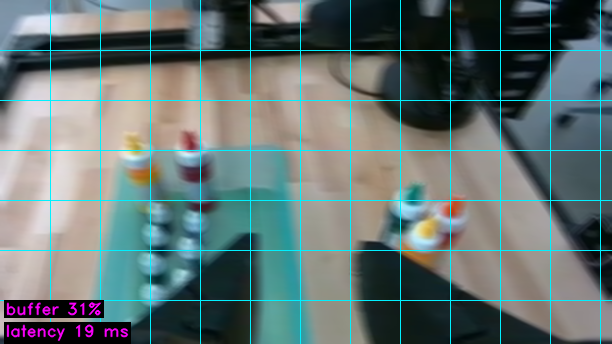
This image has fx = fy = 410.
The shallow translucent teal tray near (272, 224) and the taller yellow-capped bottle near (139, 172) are 16cm apart.
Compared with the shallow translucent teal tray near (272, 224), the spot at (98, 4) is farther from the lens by 194cm.
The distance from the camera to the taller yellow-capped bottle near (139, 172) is 42cm.
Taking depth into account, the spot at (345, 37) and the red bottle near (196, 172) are 24cm apart.
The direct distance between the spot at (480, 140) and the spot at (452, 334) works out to 59cm.
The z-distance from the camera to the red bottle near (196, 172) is 43cm.
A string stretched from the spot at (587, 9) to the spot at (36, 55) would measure 94cm.
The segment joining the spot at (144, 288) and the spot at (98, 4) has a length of 256cm.
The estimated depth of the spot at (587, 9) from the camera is 74cm.
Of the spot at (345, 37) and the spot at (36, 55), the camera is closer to the spot at (345, 37).
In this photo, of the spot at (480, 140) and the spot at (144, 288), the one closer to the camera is the spot at (144, 288).
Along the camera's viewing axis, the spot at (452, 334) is 6cm out.
